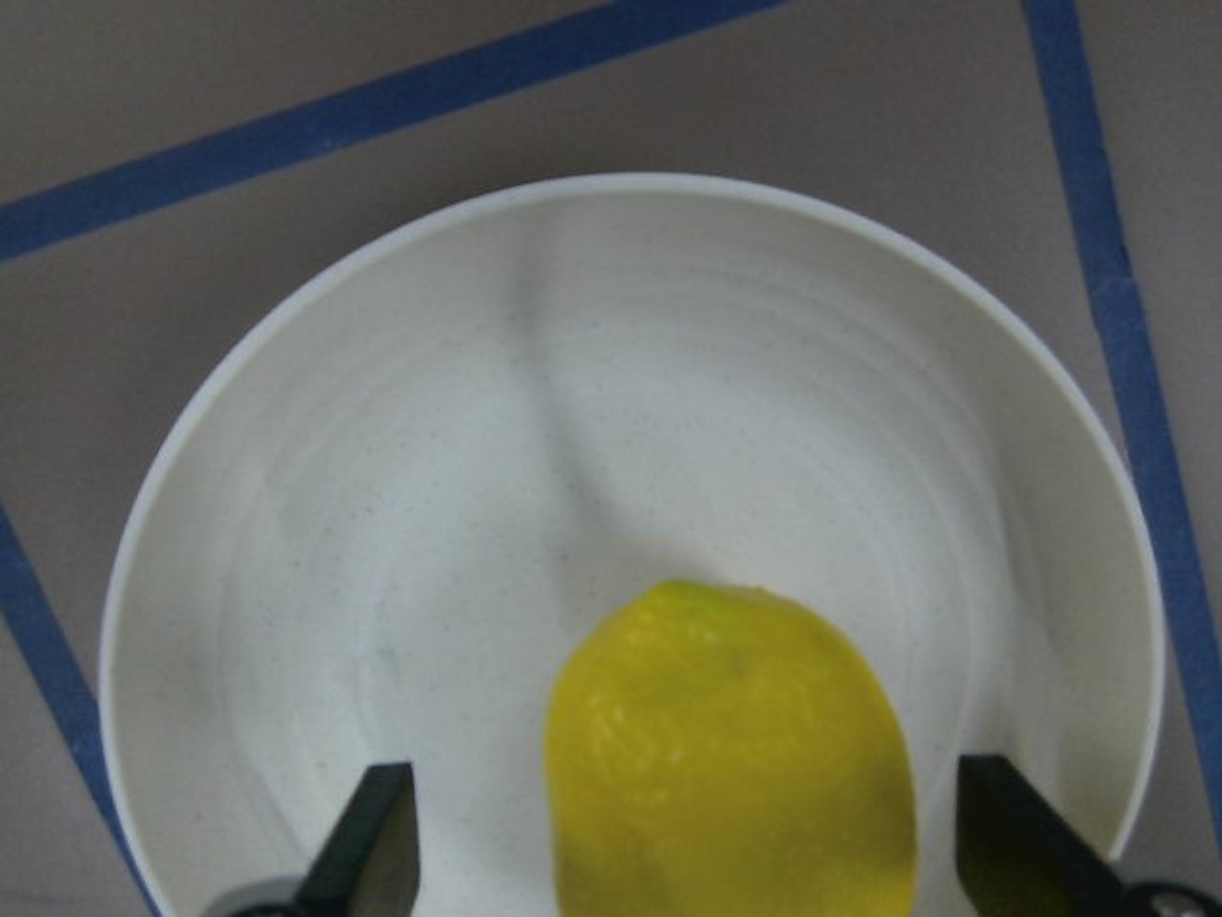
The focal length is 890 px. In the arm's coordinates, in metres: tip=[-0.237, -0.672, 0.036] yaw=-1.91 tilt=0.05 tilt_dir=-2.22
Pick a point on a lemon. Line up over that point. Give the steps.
Lemon: at (732, 782)
Where the gripper would land: (680, 780)
Error right in the picture ≈ 0.005 m
Error up in the picture ≈ 0.012 m
Picture right, in the arm's axes = (cos(yaw), sin(yaw)) = (cos(-1.91), sin(-1.91)) = (-0.333, -0.943)
Picture up, in the arm's axes = (-sin(yaw), cos(yaw)) = (0.943, -0.333)
Move = error right · picture right + error up · picture up = 0.005 · (-0.333, -0.943) + 0.012 · (0.943, -0.333) = (0.010, -0.009) m
Target = tip + move = (-0.237, -0.672) + (0.010, -0.009) = (-0.227, -0.681) m
Length of the move = √(0.010² + (-0.009)²) = 0.013 m
Lined up before the move (within 0.02 m)? 0.013 < 0.02, so yes
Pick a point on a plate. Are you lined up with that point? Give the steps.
Plate: at (575, 392)
Where the gripper would land: (680, 780)
Error right in the picture ≈ -0.017 m
Error up in the picture ≈ 0.069 m
Picture right, in the arm's axes = (cos(yaw), sin(yaw)) = (cos(-1.91), sin(-1.91)) = (-0.333, -0.943)
Picture up, in the arm's axes = (-sin(yaw), cos(yaw)) = (0.943, -0.333)
Move = error right · picture right + error up · picture up = -0.017 · (-0.333, -0.943) + 0.069 · (0.943, -0.333) = (0.071, -0.007) m
Target = tip + move = (-0.237, -0.672) + (0.071, -0.007) = (-0.166, -0.679) m
Length of the move = √(0.071² + (-0.007)²) = 0.071 m
Lined up (within 0.02 m)? 0.071 ≥ 0.02, so no
